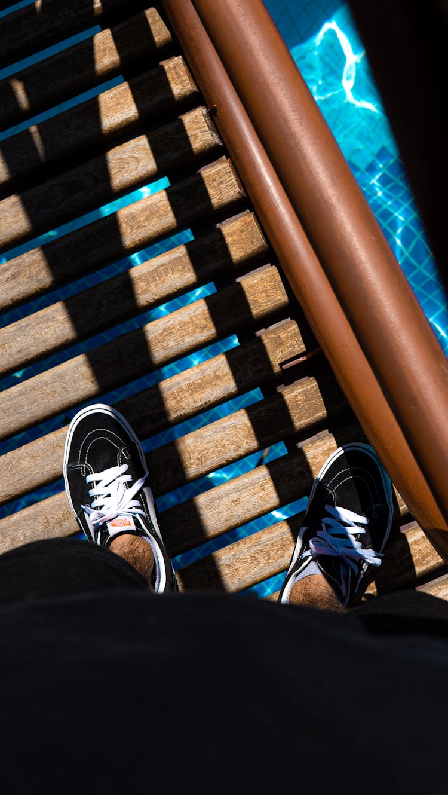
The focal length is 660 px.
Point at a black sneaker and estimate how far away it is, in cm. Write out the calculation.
Position in the image: (113, 485)
Opposite edges: (79, 412), (159, 592)
Size in the image = sqrt((159 - 79)^2 + (592 - 412)^2) = 197 px
Physical size ≈ 27.0 cm
Depth = focal length * physical size / size in the image = 660 * 27.0 / 197 = 90.5 cm
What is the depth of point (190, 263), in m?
0.90
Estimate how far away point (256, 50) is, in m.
0.58
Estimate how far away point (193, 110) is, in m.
0.91
